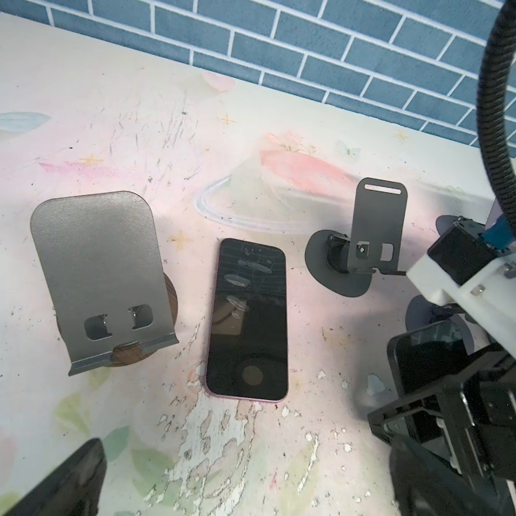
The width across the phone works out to 7.1 cm.
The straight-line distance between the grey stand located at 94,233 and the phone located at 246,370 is 15.1 cm.
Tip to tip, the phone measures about 14.5 cm.
